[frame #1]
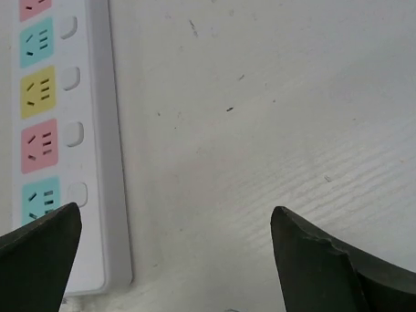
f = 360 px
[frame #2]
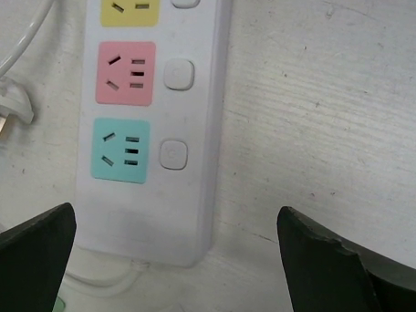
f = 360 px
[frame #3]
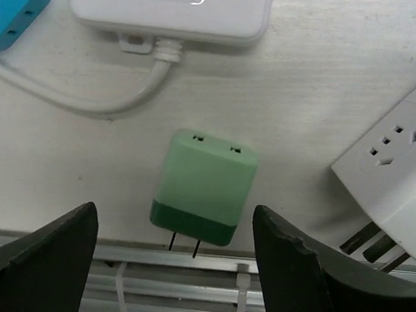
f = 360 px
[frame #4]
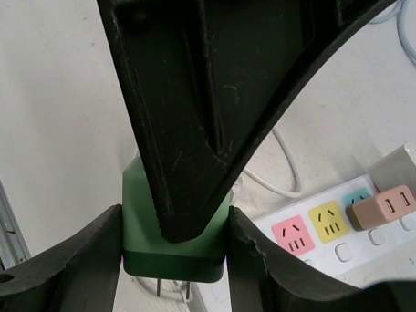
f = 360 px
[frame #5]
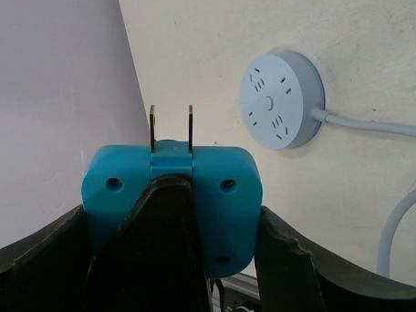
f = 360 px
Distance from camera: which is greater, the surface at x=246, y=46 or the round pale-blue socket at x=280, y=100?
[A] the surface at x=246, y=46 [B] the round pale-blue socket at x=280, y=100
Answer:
[A] the surface at x=246, y=46
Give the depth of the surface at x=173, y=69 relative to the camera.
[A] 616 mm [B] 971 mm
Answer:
[A] 616 mm
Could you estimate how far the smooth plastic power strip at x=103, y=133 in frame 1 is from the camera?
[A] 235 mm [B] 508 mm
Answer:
[A] 235 mm
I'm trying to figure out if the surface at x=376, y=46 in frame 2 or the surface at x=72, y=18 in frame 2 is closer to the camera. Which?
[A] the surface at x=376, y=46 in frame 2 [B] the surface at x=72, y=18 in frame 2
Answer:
[A] the surface at x=376, y=46 in frame 2
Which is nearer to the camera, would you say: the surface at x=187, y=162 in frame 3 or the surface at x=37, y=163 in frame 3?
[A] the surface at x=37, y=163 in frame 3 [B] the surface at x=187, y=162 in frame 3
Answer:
[B] the surface at x=187, y=162 in frame 3
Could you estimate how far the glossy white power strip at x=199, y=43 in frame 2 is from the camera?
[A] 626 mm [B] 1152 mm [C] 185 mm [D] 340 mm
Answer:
[C] 185 mm
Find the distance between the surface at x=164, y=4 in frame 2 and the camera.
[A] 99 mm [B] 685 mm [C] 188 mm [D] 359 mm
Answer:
[C] 188 mm
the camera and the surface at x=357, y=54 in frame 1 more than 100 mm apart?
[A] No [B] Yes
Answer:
[B] Yes
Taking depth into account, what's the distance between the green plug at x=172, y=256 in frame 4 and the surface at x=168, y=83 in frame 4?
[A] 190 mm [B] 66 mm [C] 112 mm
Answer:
[B] 66 mm
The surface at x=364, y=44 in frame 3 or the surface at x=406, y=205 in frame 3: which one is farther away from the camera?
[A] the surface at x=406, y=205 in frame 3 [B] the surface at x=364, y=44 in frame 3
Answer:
[B] the surface at x=364, y=44 in frame 3
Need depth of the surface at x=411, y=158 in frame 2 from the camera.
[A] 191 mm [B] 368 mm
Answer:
[A] 191 mm
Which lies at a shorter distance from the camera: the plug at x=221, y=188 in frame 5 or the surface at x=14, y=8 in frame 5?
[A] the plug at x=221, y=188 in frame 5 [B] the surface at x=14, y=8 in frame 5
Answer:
[A] the plug at x=221, y=188 in frame 5
